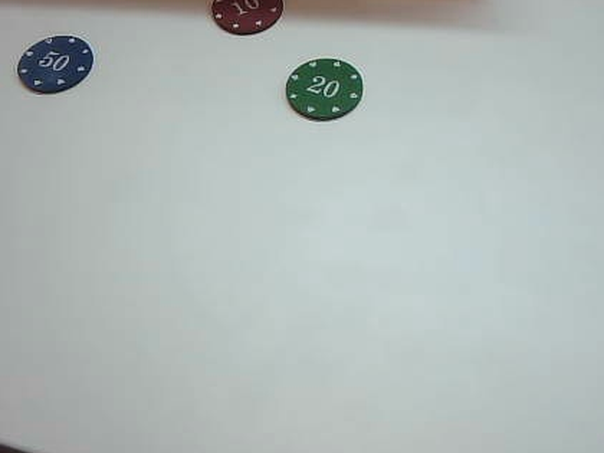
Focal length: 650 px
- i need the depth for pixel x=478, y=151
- ~0.303 metres
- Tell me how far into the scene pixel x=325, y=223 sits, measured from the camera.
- ~0.290 metres
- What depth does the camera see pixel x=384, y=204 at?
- ~0.292 metres
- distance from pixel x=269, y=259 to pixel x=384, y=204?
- ~0.057 metres
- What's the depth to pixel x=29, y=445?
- ~0.250 metres
